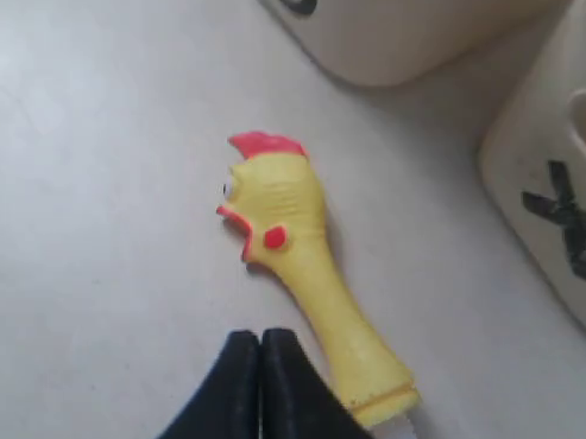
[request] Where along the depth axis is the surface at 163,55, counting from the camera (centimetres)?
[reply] Approximately 37.6 cm.
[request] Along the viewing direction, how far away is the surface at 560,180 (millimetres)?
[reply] Approximately 284 mm.
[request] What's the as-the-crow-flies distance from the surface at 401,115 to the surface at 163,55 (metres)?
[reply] Approximately 0.157 m.
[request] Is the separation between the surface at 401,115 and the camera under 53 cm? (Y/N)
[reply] Y.
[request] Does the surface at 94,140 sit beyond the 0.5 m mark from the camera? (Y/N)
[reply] N.
